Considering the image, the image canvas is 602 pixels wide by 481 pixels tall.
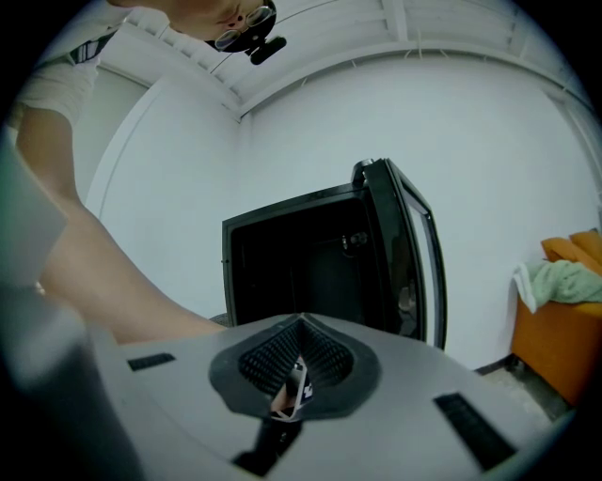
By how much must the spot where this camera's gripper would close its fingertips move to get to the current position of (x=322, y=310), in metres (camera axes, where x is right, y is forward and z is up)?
(0.082, 0.407, -0.214)

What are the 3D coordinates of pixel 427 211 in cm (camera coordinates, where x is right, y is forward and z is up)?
(39.8, 36.4, 9.4)

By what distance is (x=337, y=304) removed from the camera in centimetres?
49.8

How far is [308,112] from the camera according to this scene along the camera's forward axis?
39.58 inches

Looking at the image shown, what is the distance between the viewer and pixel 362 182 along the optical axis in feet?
0.799

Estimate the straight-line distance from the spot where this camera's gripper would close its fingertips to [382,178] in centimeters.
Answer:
20.5

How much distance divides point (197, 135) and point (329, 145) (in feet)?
3.506

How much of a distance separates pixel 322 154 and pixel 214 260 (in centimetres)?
104.7

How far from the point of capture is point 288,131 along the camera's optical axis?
1054 millimetres

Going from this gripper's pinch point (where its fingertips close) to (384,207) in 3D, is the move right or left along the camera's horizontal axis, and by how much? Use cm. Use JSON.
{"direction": "right", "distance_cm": 12.1}

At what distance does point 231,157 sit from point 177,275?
3.741 ft

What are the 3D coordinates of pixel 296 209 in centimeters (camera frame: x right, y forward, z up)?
(-1.2, 28.4, 6.4)

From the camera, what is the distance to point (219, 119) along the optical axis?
106.1 centimetres

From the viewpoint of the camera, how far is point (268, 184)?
104.0 centimetres

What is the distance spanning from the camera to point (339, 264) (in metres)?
0.519

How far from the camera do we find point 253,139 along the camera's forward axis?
1.217 meters

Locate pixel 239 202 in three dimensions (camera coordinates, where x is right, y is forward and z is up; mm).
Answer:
(-537, 1129, 331)

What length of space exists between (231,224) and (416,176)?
0.942 metres

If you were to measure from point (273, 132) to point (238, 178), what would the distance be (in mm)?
536

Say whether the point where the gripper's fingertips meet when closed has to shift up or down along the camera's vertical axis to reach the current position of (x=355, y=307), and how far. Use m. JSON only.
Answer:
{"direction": "down", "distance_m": 0.188}

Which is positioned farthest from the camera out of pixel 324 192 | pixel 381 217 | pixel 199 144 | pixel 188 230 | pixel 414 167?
pixel 199 144

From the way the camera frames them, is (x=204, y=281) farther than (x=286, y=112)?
No

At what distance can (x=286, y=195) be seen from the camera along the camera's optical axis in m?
0.963

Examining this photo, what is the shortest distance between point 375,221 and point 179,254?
973mm

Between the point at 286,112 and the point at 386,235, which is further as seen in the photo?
the point at 286,112

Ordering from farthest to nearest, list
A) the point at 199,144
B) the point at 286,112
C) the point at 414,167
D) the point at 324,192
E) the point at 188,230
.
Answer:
1. the point at 286,112
2. the point at 199,144
3. the point at 188,230
4. the point at 414,167
5. the point at 324,192

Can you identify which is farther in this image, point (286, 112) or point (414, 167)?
point (286, 112)
